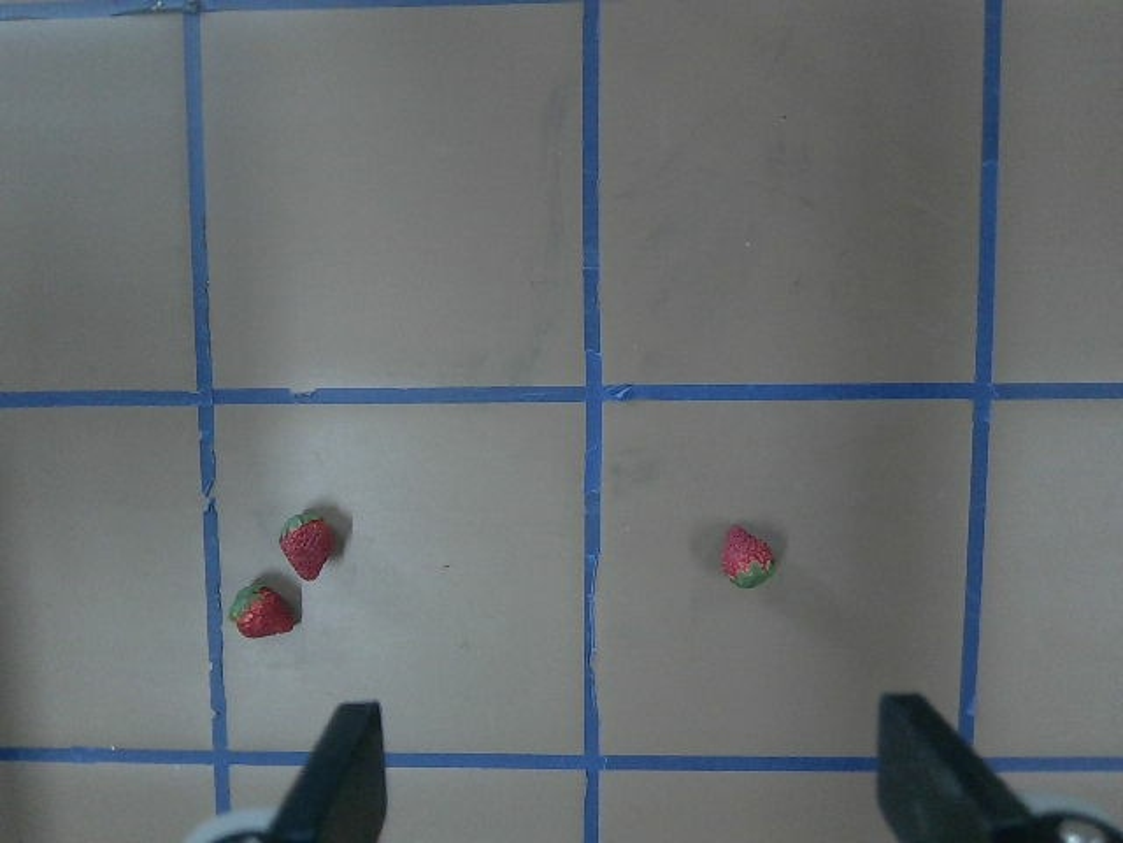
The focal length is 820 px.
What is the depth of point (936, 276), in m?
0.49
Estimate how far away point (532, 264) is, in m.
0.49
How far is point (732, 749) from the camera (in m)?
0.52
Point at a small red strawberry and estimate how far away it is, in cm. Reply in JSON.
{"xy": [306, 540], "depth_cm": 48.8}
